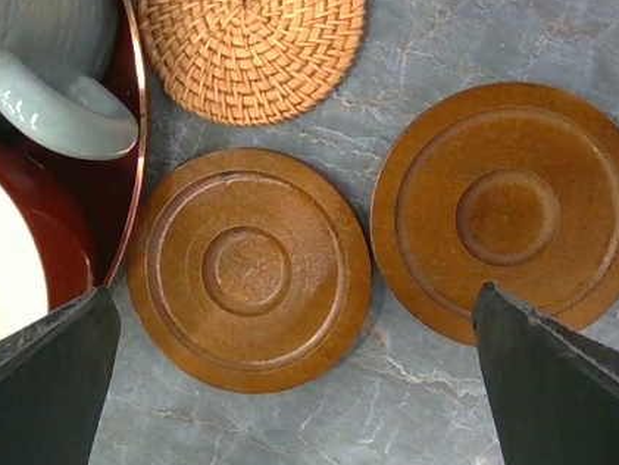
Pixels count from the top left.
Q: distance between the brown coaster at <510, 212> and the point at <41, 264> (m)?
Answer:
Best guess: 0.179 m.
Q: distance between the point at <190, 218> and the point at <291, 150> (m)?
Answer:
Best guess: 0.053 m.
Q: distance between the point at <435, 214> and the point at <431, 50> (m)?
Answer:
Best guess: 0.067 m.
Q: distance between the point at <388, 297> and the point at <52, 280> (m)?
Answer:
Best guess: 0.139 m.
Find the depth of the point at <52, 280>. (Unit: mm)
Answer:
Its depth is about 216 mm.
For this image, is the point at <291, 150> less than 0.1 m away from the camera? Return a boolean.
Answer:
false
